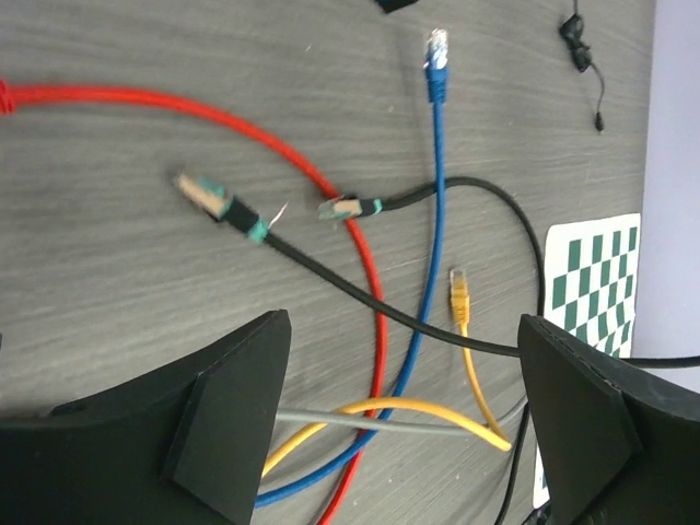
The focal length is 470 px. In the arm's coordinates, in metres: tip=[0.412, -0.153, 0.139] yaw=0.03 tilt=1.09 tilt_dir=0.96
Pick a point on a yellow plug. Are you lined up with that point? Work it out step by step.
Yellow plug: at (457, 278)
Spot straight below the gripper: (213, 286)
Gap right in the picture: about 0.197 m
Gap up in the picture: about -0.011 m
Picture right, in the arm's axes = (cos(yaw), sin(yaw)) = (cos(0.03), sin(0.03)) = (1.000, 0.030)
Picture up, in the arm's axes = (-sin(yaw), cos(yaw)) = (-0.030, 1.000)
Move = gap right * picture right + gap up * picture up = 0.197 * (1.000, 0.030) + (-0.011) * (-0.030, 1.000) = (0.197, -0.005) m
Goal = tip + move = (0.412, -0.153) + (0.197, -0.005) = (0.609, -0.158) m
Distance to move = sqrt(0.197^2 + (-0.005)^2) = 0.197 m
Lined up (within 0.02 m)? 0.197 >= 0.02, so no
